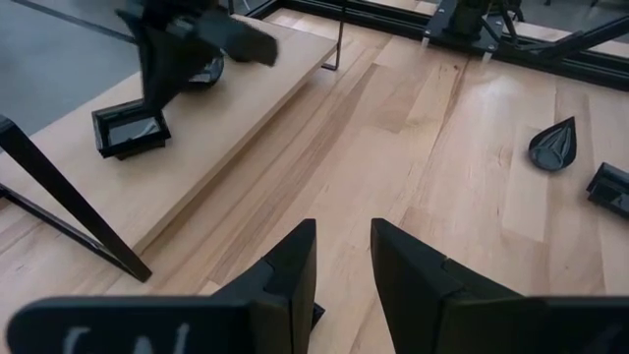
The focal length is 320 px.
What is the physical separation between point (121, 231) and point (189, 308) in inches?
10.60

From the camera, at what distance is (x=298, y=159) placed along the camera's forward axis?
38.1 centimetres

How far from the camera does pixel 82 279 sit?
0.278 m

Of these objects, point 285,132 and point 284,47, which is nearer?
point 285,132

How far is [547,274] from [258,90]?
0.362m

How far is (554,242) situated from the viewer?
318 millimetres

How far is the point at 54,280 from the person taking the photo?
276 millimetres

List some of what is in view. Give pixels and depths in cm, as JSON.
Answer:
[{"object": "raised wooden shelf", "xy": [246, 88], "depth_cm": 39.3}]

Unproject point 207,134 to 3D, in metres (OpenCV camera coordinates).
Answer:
(-0.116, -0.048, 0.338)

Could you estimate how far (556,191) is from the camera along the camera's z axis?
1.185 feet

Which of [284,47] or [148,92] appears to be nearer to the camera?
[148,92]

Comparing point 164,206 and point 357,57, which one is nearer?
point 164,206

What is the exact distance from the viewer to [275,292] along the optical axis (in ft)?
0.198

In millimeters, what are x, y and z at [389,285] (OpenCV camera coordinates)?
(20, 28, 85)

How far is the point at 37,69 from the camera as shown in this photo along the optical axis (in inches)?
80.59

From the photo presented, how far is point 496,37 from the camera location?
1.768 ft

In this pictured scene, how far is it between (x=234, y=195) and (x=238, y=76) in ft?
0.539

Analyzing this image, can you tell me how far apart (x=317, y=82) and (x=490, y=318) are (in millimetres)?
475
